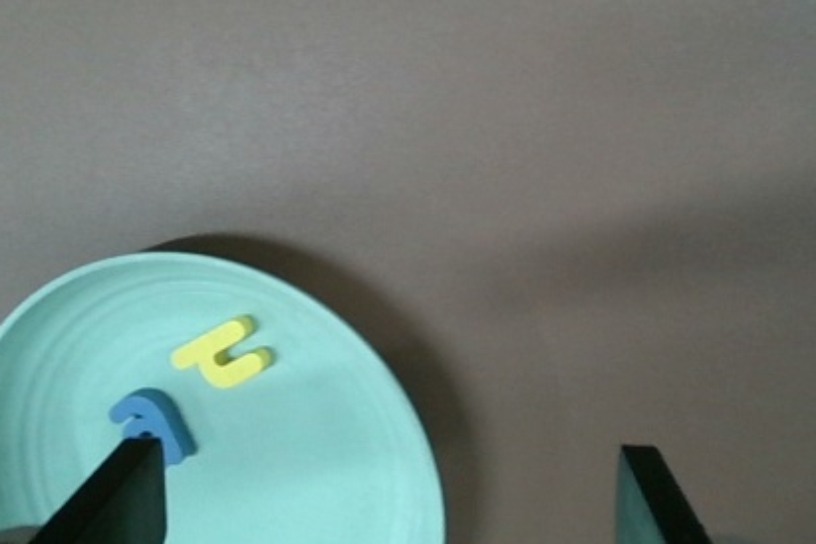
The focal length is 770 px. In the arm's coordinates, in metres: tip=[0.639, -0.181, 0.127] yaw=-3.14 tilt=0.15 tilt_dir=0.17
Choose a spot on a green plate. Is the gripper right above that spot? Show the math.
Green plate: pixel (304, 541)
Where the gripper would land: (464, 316)
Offset right in the image ≈ -0.066 m
Offset up in the image ≈ -0.095 m
Image right, in the arm's axes = (cos(yaw), sin(yaw)) = (cos(-3.14), sin(-3.14)) = (-1.000, -0.002)
Image up, in the arm's axes = (-sin(yaw), cos(yaw)) = (0.002, -1.000)
Move = offset right * image right + offset up * image up = -0.066 * (-1.000, -0.002) + (-0.095) * (0.002, -1.000) = (0.066, 0.095) m
Target = tip + move = (0.639, -0.181) + (0.066, 0.095) = (0.705, -0.086) m
Distance to move = sqrt(0.066^2 + 0.095^2) = 0.116 m
Lined up (within 0.02 m)? 0.116 >= 0.02, so no
